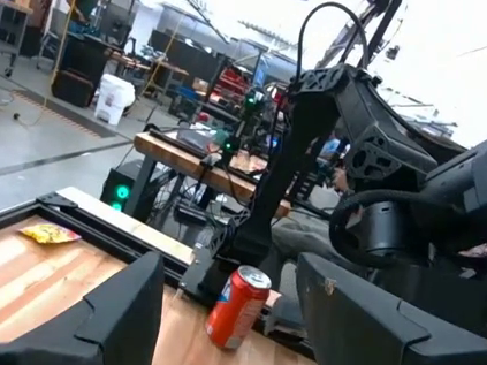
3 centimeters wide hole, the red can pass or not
Nope.
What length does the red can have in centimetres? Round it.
About 13 centimeters.
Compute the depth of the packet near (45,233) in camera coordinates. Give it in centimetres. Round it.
About 64 centimeters.
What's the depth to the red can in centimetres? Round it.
About 54 centimeters.
